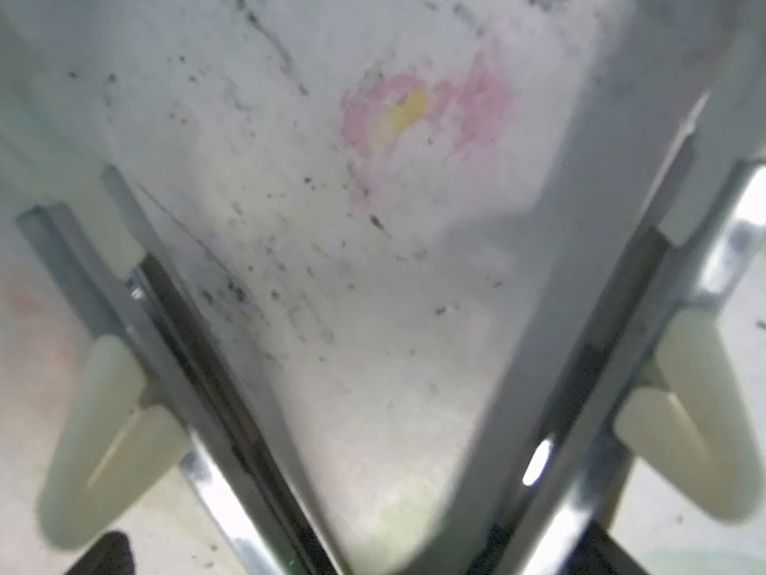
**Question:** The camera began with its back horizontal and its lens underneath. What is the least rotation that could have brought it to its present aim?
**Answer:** 25 degrees

